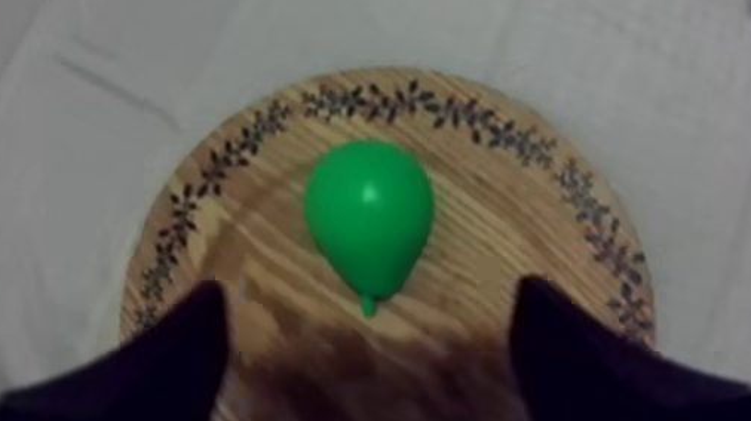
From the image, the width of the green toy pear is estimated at 2.6 inches.
